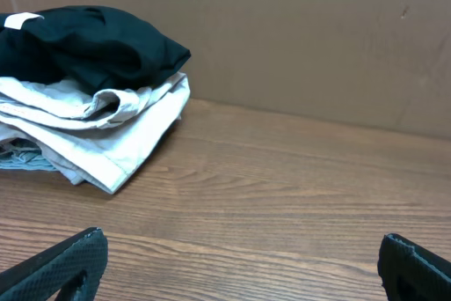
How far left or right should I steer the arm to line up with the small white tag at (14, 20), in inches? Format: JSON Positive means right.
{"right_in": -10.3}
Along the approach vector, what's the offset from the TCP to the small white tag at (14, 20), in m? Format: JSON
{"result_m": 0.278}
